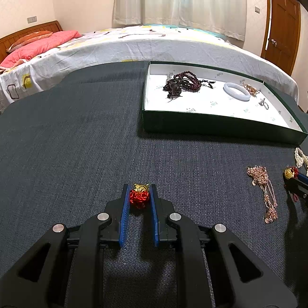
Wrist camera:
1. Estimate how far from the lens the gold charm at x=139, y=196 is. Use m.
0.117m.
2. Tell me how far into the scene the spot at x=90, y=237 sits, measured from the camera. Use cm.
5.5cm.
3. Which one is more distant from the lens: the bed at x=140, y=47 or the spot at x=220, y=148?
The bed at x=140, y=47.
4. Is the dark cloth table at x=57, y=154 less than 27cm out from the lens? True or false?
True.
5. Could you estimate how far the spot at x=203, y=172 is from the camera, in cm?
15.2cm.
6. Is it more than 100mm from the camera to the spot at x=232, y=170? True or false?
True.
